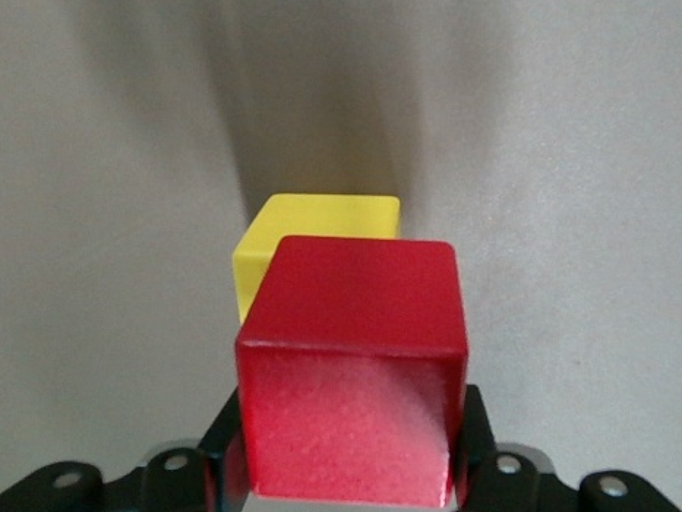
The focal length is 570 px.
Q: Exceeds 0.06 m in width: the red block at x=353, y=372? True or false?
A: False.
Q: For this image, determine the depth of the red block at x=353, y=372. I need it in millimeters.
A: About 120 mm.
